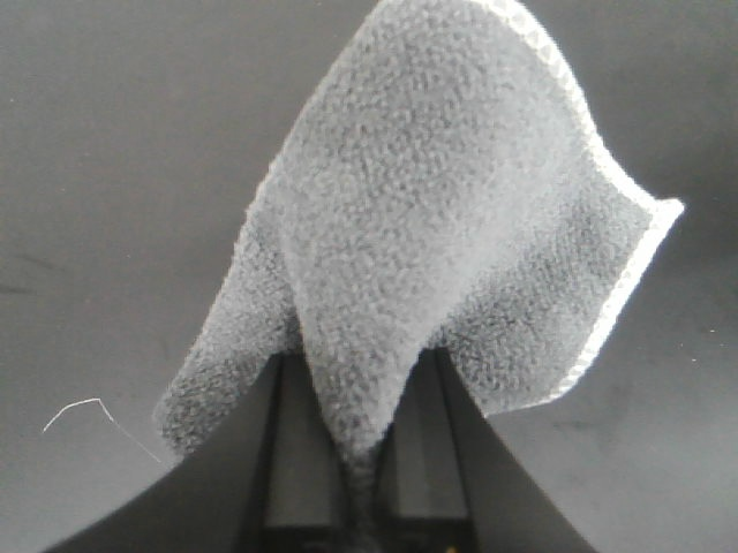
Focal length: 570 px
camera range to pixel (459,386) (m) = 0.096
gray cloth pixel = (462,232)
